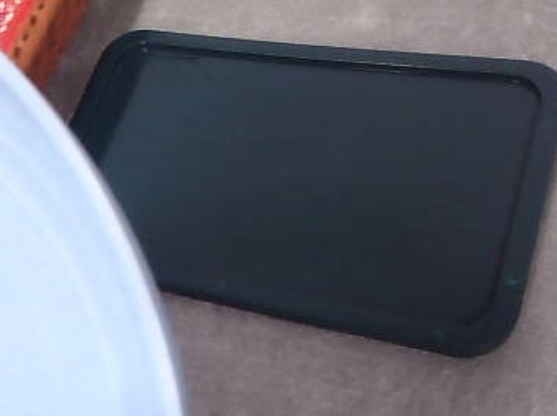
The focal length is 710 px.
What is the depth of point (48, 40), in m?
0.42
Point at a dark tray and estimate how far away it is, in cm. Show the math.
Location: (341, 189)
Opposite edges: (75, 117), (539, 218)
Apparent size = √((539 - 75)² + (218 - 117)²) = 475 px
True size ≈ 26.8 cm
Distance from the camera = focal length × true size / apparent size = 710 × 26.8 / 475 = 40.1 cm
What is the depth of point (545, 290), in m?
0.33
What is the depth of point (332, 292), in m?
0.36
